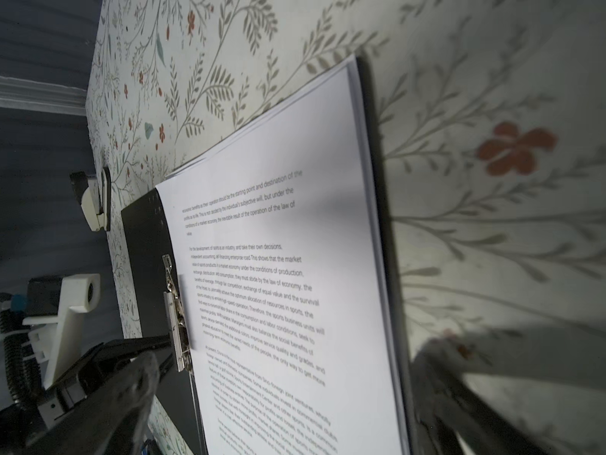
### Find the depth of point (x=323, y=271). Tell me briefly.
Point (x=323, y=271) has a depth from the camera of 0.122 metres.

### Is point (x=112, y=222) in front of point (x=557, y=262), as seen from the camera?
no

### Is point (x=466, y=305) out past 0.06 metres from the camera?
yes

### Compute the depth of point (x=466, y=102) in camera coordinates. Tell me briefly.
Relative to the camera, point (x=466, y=102) sits at a depth of 0.077 metres.

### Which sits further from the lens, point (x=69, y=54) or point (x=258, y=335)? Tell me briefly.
For point (x=258, y=335) versus point (x=69, y=54), the deeper object is point (x=69, y=54).

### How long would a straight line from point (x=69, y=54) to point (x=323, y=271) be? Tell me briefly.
The real-world distance between point (x=69, y=54) and point (x=323, y=271) is approximately 0.715 metres.

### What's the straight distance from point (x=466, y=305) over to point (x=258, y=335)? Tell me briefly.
The 3D distance between point (x=466, y=305) and point (x=258, y=335) comes to 0.126 metres.

